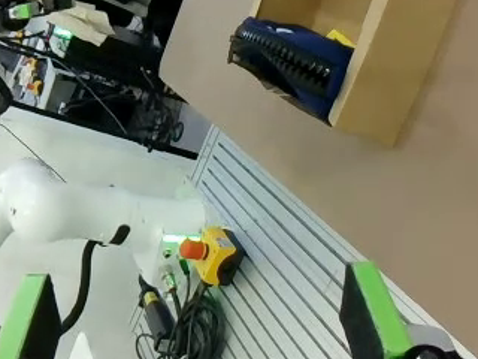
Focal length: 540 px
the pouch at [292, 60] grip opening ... 7 cm
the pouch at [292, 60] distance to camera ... 52 cm
